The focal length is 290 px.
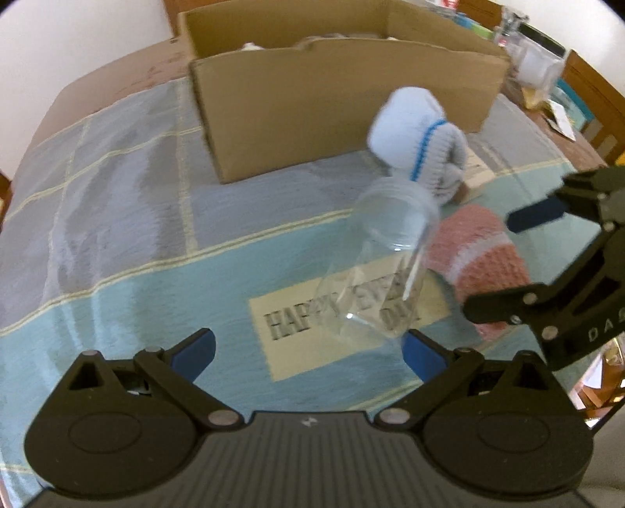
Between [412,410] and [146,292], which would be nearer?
[412,410]

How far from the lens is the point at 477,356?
83 millimetres

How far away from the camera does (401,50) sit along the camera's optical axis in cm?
14.8

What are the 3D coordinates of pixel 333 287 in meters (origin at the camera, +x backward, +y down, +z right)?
(-0.170, 0.015, 0.015)

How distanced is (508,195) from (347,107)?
0.173 m

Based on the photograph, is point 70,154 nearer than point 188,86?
Yes

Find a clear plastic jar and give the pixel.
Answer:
(381, 270)

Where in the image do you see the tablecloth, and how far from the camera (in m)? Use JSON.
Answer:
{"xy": [117, 219], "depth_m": 0.192}

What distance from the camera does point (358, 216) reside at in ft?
0.548

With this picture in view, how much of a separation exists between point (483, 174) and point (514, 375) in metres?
0.190

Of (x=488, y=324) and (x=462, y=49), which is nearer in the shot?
(x=488, y=324)

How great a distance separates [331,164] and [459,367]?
187 mm

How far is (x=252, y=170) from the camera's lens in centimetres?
21.0

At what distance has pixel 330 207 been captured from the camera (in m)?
0.205

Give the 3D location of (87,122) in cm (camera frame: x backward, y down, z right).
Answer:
(-27.8, -19.3, -30.5)

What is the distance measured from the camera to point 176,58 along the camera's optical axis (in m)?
0.366

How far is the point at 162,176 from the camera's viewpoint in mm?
215

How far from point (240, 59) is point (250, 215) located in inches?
4.16

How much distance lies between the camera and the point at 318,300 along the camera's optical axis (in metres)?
0.173
